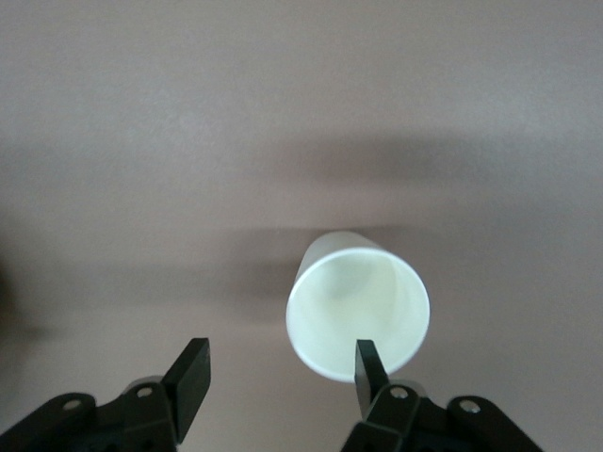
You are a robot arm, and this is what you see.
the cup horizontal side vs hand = Right.
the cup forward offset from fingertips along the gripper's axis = 11.2cm.
